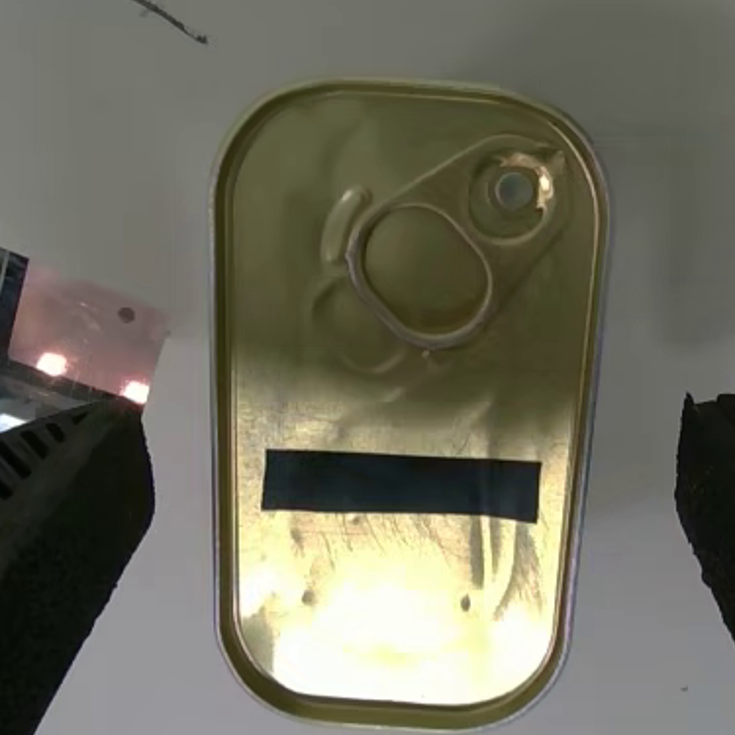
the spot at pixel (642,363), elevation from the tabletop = 0.0 cm
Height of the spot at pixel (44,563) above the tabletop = 8.7 cm
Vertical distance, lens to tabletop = 16.2 cm
